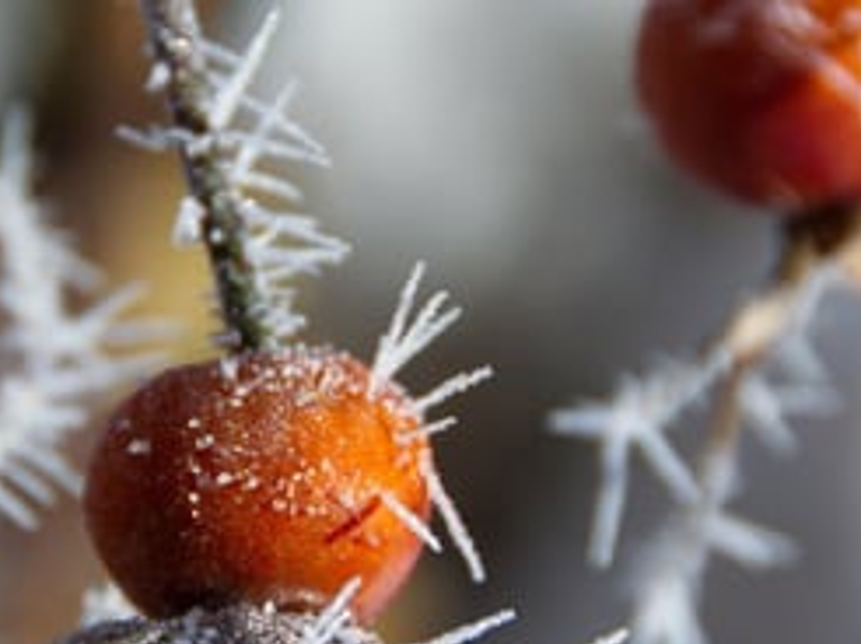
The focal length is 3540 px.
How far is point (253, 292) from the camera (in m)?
0.12
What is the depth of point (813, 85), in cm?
14.1
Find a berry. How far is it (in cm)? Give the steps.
Location: (260, 484)
Endpoints: (85, 505), (428, 467)
Apparent size = √((428 − 85)² + (505 − 467)²) = 345 px
Real size ≈ 1.2 cm
Distance = focal length × real size ÷ apparent size = 3540 × 1.2 ÷ 345 = 12.3 cm
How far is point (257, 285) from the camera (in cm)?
12.5
